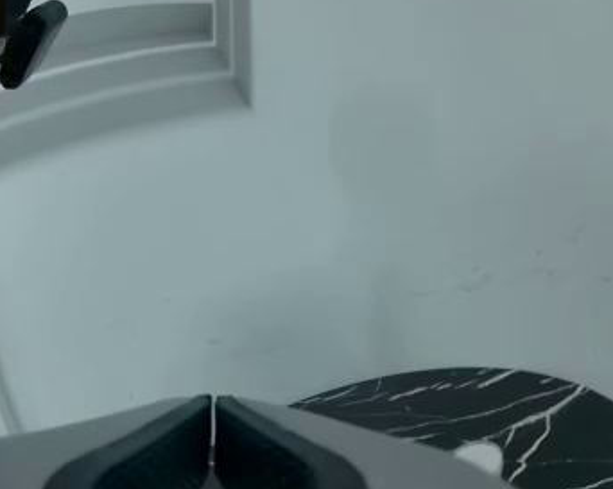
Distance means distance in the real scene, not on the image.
point 330,248 ↔ point 47,124 distance: 0.908 meters.
point 194,81 ↔ point 348,208 distance: 0.667 meters.
point 373,174 ↔ point 219,215 distance: 0.403 meters.
depth offset point 194,81 relative to point 47,124: 0.293 meters.
camera depth of point 348,208: 0.704 meters.
point 219,215 z-depth: 0.713 meters.
